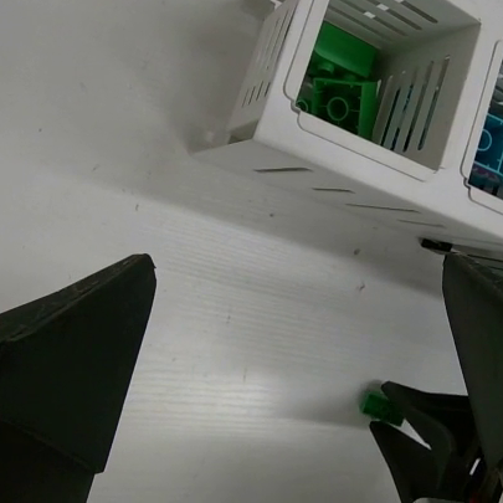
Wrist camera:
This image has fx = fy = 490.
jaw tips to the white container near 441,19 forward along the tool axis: 136 mm
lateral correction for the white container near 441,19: Right
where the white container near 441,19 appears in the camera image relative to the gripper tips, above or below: Above
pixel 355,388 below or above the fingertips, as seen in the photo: Below
